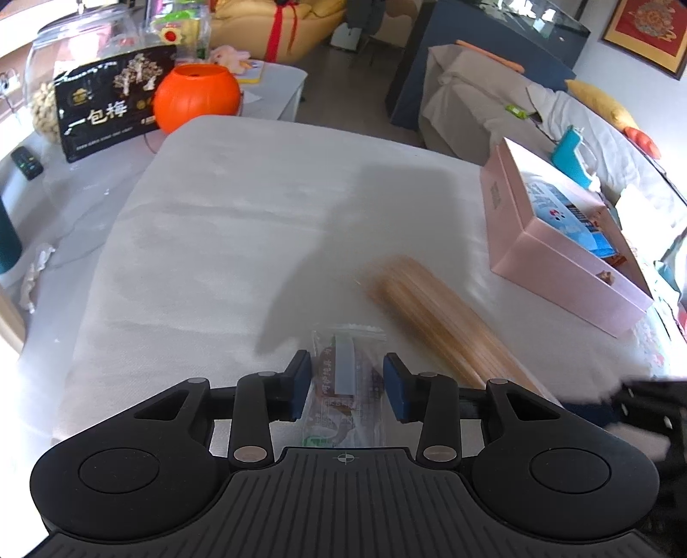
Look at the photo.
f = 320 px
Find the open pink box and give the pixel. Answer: <558, 275>
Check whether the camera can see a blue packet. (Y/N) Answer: Y
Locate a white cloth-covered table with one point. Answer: <236, 236>
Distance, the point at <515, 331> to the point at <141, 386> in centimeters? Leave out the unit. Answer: 25.4
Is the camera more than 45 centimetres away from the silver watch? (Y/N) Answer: Can't see any silver watch
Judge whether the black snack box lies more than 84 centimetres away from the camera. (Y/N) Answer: N
